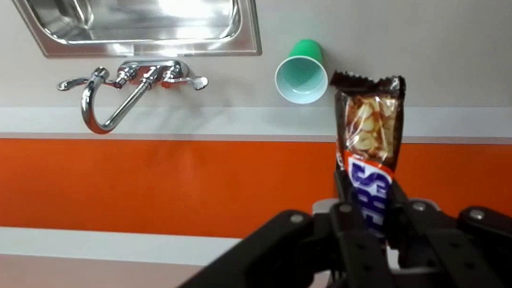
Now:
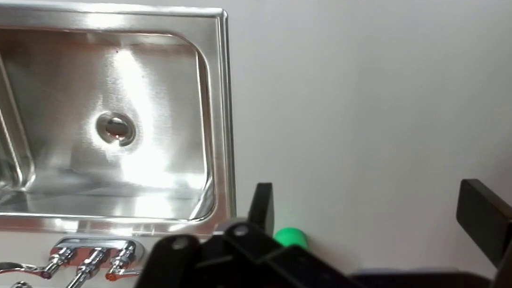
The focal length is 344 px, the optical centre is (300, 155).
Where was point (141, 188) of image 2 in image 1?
[180, 19]
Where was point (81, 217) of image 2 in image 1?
[135, 42]
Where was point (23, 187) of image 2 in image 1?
[85, 25]
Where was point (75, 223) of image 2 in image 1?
[131, 47]
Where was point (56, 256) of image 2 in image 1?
[122, 72]
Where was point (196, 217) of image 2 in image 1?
[227, 35]
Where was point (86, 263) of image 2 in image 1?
[145, 77]
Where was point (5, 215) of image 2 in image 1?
[76, 43]
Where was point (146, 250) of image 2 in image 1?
[190, 68]
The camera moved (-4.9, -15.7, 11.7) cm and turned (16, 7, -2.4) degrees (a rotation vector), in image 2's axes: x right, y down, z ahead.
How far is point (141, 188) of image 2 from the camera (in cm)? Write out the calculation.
Match in image 1: (180, 19)
Lens distortion: small
With the camera's turn undone = (180, 19) rotated by (-16, -7, 2.4) degrees = (145, 112)
Parallax in y = 112 - 188 = -76 px
Pixels from centre = 112 - 155 = -43 px
Depth = (focal length * move down - pixels from centre * move ahead) / parallax = (344 * (-15.7) - (-43) * 11.7) / (-76) = (-5400.8 - (-503.1)) / (-76) = -4897.7 / (-76) = 64.4 cm
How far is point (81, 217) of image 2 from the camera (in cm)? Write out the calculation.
Match in image 1: (135, 42)
Lens distortion: small
With the camera's turn undone = (135, 42) rotated by (-16, -7, 2.4) degrees = (94, 130)
Parallax in y = 130 - 217 = -87 px
Pixels from centre = 130 - 155 = -25 px
Depth = (focal length * move down - pixels from centre * move ahead) / parallax = (344 * (-15.7) - (-25) * 11.7) / (-87) = (-5400.8 - (-292.5)) / (-87) = -5108.3 / (-87) = 58.7 cm
